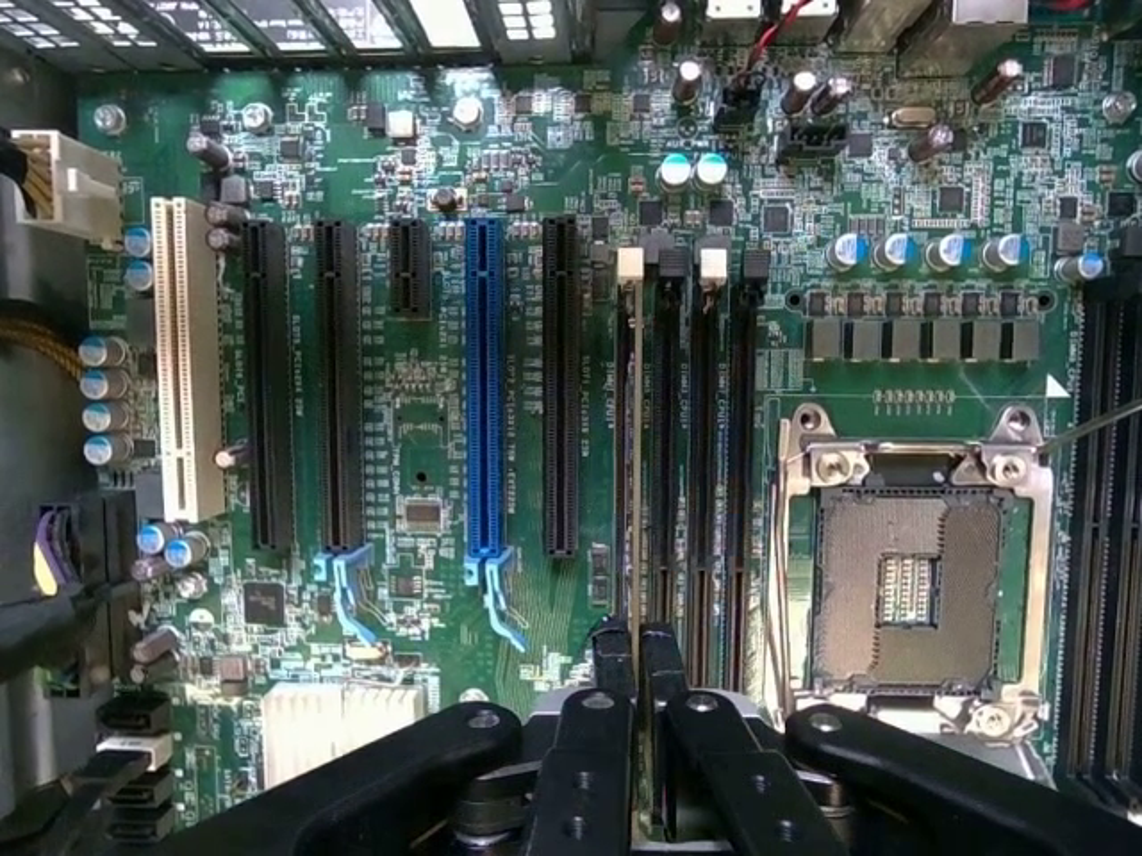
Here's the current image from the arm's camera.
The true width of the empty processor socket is 5 centimeters.
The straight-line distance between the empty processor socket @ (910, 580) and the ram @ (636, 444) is 8 centimeters.
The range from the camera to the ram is 19 centimeters.
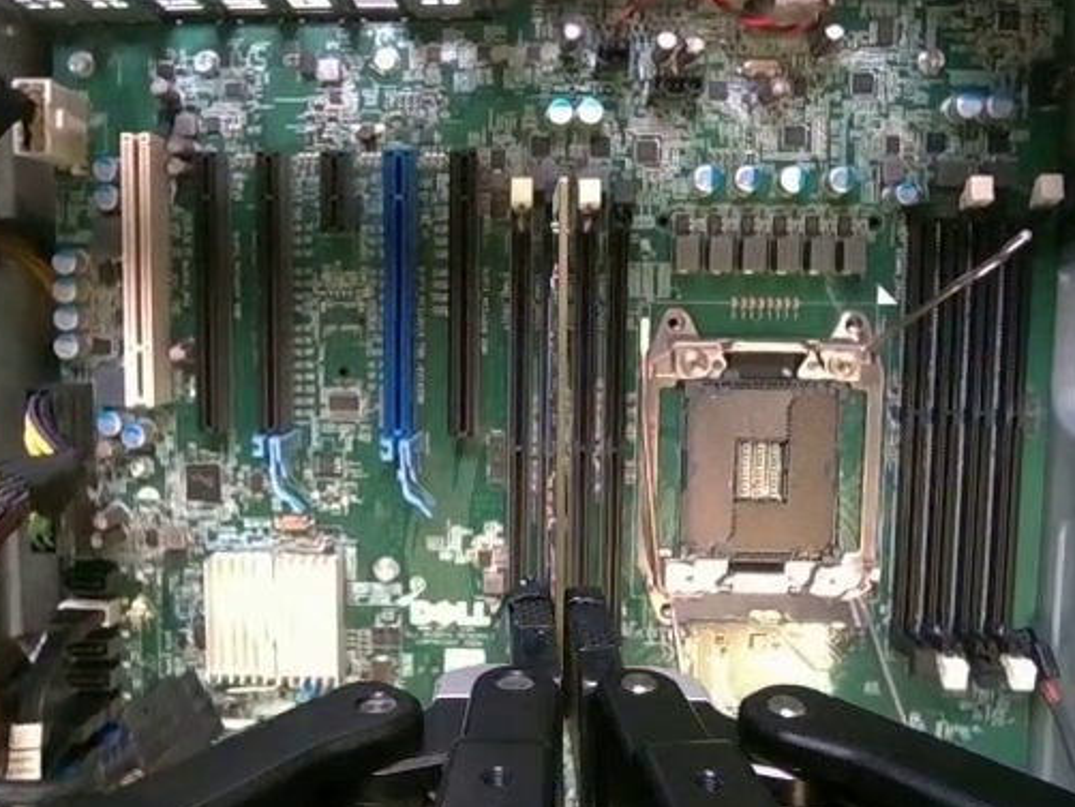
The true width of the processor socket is 8 centimeters.
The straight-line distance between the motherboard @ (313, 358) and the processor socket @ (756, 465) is 15 centimeters.
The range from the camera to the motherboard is 28 centimeters.
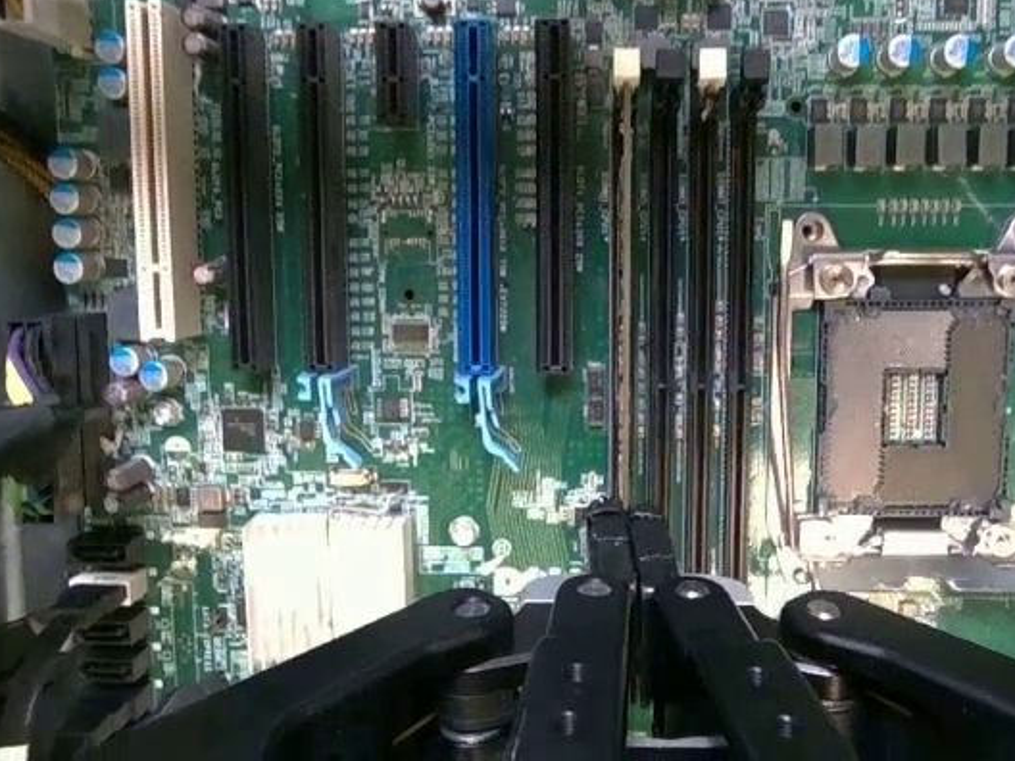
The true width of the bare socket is 5 centimeters.
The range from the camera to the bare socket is 20 centimeters.
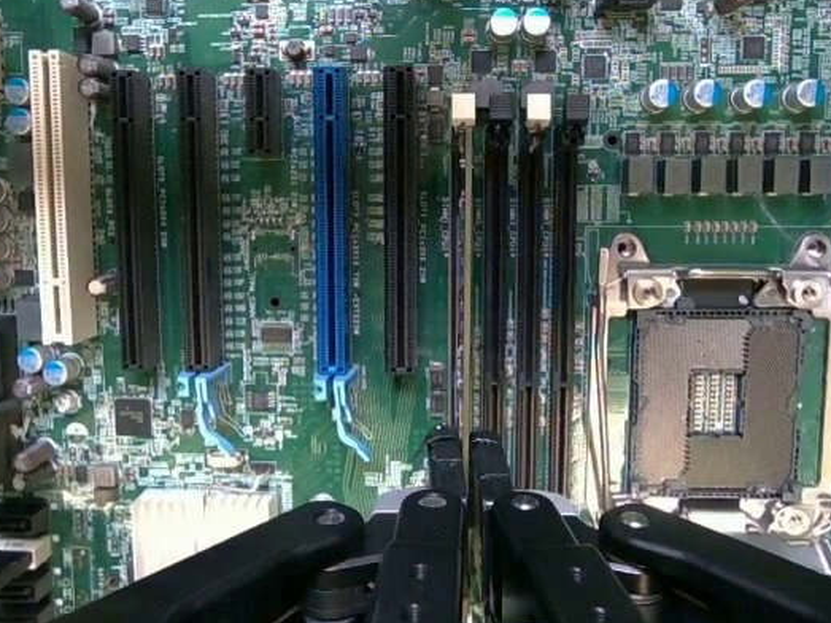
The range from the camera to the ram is 18 centimeters.
